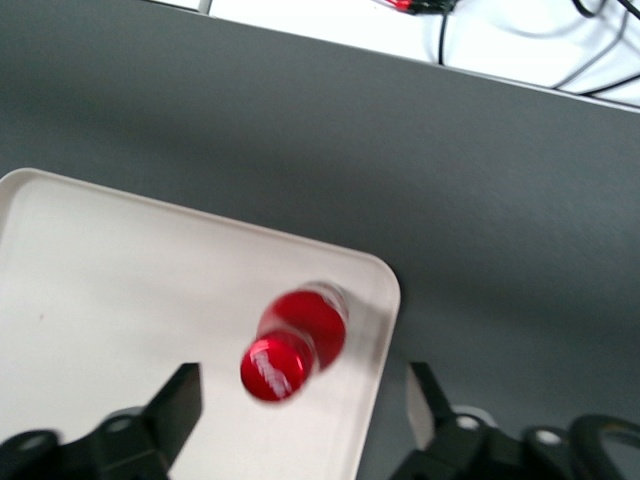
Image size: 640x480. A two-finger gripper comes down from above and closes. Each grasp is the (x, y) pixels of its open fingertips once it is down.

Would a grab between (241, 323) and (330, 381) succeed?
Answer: Yes

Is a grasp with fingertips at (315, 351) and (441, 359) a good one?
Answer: No

